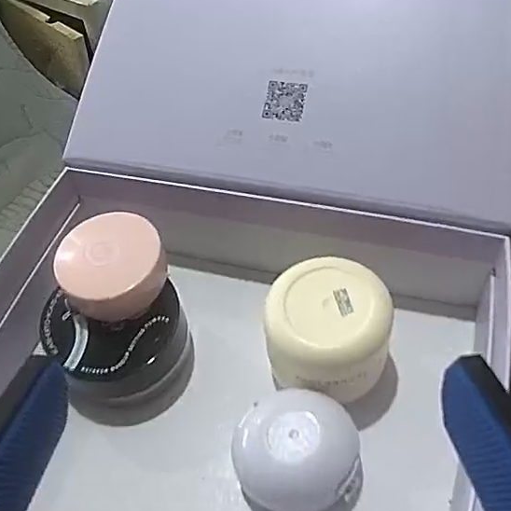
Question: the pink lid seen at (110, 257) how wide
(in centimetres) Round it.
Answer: Roughly 5 cm

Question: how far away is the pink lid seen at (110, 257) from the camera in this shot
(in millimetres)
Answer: Roughly 247 mm

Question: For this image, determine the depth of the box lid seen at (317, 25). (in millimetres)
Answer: Roughly 270 mm

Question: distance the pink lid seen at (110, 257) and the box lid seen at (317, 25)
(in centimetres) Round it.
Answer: Roughly 15 cm

